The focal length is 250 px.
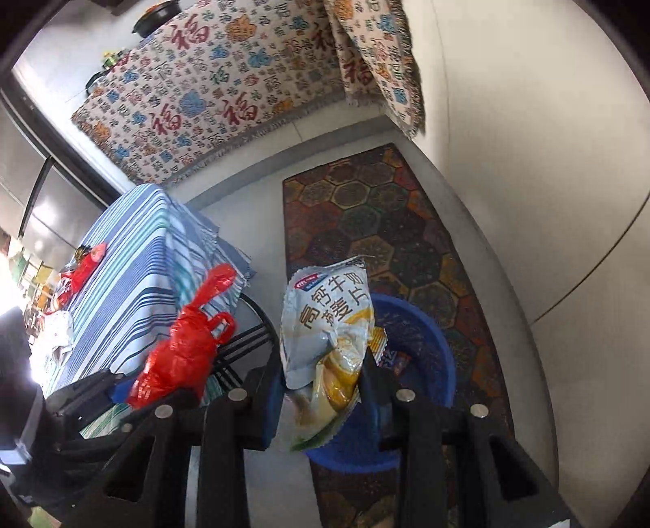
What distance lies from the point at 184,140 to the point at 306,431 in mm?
976

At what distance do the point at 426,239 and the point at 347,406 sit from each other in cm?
63.0

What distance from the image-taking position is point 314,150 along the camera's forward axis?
0.910 meters

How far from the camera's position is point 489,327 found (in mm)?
471

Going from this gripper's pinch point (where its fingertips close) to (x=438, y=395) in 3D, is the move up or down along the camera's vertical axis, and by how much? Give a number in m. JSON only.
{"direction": "down", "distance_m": 0.118}

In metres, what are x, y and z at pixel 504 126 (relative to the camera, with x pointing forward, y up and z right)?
(0.245, 0.236, 0.280)

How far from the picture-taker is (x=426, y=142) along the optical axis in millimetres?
577

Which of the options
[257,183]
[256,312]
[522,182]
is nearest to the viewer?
[522,182]

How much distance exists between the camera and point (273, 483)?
0.469 m

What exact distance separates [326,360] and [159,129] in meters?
0.976

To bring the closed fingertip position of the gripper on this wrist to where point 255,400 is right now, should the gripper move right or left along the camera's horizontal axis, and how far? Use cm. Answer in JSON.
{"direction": "left", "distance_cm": 2.2}

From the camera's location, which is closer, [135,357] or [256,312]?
[135,357]

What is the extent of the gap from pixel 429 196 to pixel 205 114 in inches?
31.31

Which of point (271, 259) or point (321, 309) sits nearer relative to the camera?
point (321, 309)

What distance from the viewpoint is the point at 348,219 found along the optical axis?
0.751 metres

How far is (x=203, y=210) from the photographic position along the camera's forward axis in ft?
3.437

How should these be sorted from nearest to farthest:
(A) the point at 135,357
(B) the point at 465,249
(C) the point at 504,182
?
(A) the point at 135,357, (C) the point at 504,182, (B) the point at 465,249

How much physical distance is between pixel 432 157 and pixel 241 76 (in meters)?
0.643

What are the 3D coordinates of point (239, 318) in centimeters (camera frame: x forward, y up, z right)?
(72.8, -11.5, -24.6)

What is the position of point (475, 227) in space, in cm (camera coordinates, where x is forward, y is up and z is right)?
(59.1, 15.1, 43.7)

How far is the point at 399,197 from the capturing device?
72.3 cm

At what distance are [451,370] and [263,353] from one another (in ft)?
1.640

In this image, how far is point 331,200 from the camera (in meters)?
0.810

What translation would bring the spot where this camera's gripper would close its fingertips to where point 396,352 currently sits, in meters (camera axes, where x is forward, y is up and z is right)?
(0.330, -0.104, 0.147)

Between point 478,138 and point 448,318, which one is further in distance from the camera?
point 448,318

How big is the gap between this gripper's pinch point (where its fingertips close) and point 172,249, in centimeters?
26.3

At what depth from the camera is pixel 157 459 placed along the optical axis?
4.0 centimetres
